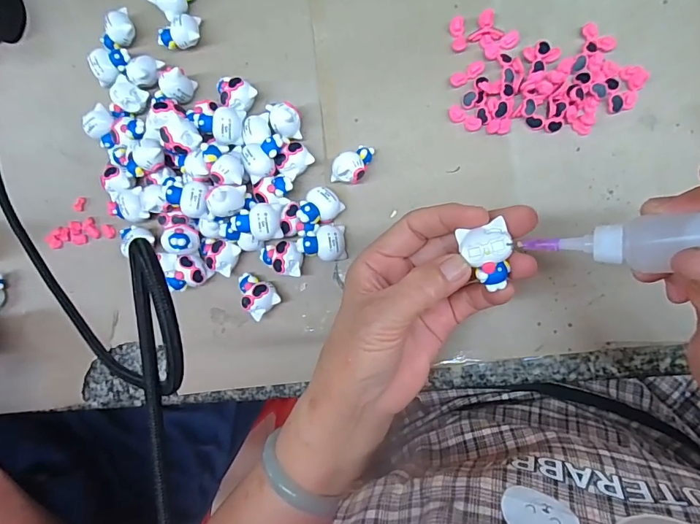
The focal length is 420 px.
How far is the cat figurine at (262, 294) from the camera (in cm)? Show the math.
Edge pixels: (240, 276), (270, 310)
Actual size ~ 3.4 cm
Apparent size = sqrt((270 - 240)**2 + (310 - 276)**2) = 45 px
Depth = focal length * actual size / apparent size = 420 * 3.4 / 45 = 31.7 cm
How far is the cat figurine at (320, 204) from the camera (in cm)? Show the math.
Edge pixels: (298, 205), (345, 205)
Actual size ~ 3.4 cm
Apparent size = 345 - 298 = 47 px
Depth = focal length * actual size / apparent size = 420 * 3.4 / 47 = 30.4 cm
